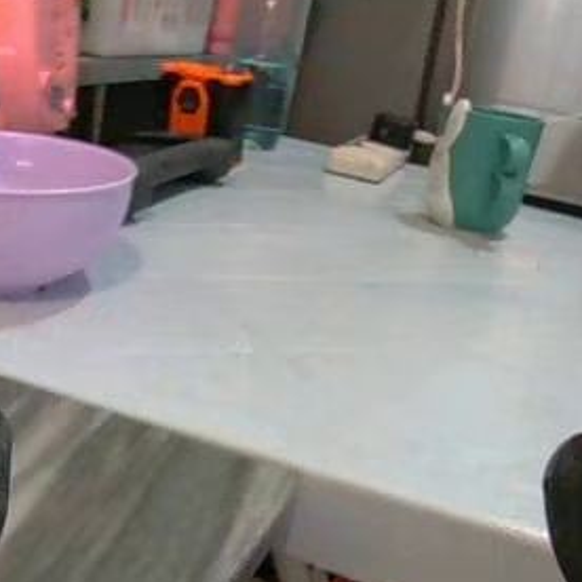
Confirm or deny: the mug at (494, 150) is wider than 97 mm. No.
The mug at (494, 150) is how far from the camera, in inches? 26.4 in.
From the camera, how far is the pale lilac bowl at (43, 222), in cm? 40.9 cm.
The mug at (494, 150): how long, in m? 0.093 m.
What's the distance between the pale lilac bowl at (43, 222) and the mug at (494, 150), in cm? 40.9 cm.
